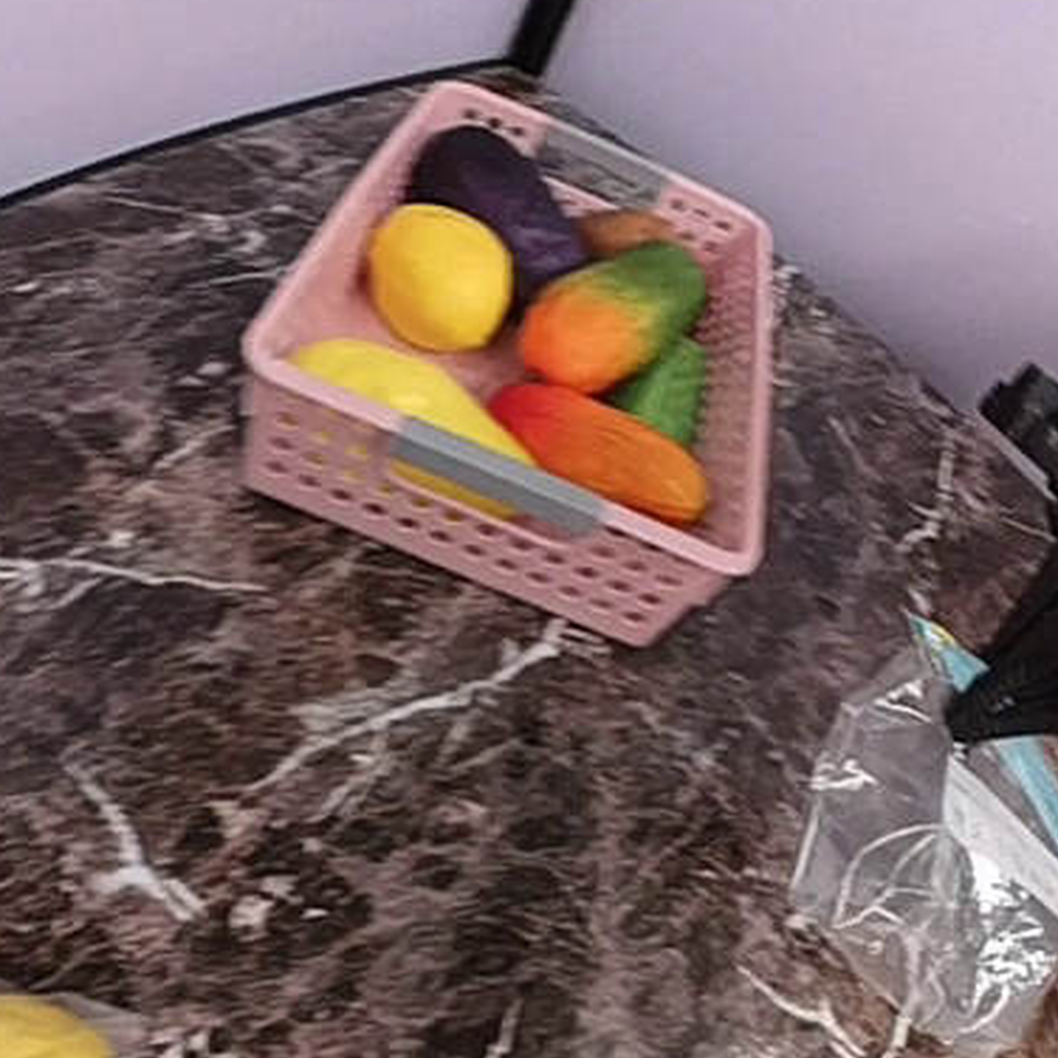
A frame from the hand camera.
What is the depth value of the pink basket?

381mm.

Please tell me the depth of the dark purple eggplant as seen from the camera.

474mm.

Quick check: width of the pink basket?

211mm.

